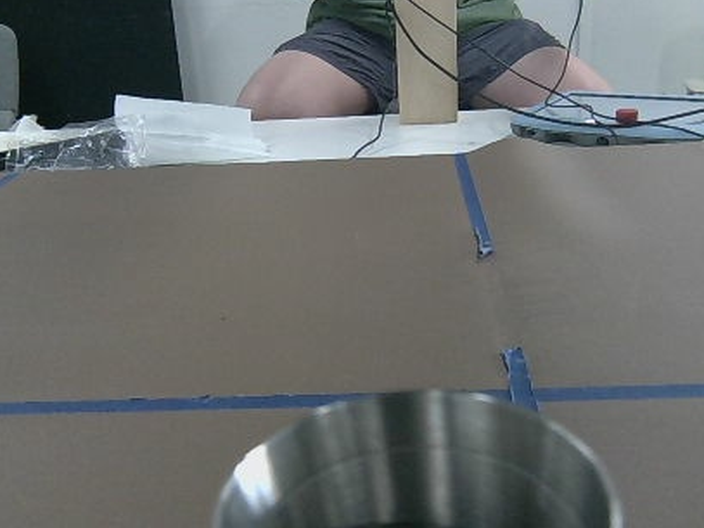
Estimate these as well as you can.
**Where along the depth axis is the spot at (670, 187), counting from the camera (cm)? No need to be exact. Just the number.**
57

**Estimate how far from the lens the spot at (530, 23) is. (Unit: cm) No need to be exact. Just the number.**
156

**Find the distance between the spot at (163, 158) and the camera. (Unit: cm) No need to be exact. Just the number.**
109

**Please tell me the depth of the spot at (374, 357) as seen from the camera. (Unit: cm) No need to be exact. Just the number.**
37

